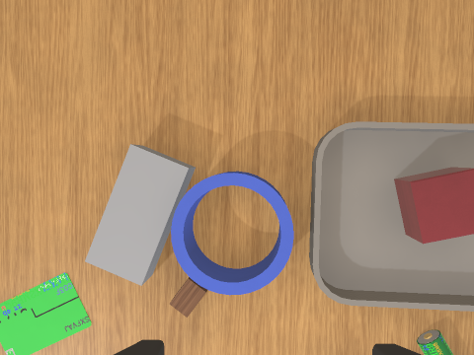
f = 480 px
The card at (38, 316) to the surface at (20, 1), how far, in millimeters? 285 millimeters
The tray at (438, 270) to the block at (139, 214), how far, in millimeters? 255 millimeters
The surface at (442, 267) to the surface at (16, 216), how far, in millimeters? 376 millimeters
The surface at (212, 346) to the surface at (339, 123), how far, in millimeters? 225 millimeters
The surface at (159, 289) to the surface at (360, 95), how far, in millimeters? 244 millimeters
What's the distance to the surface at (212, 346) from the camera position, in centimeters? 43 centimeters
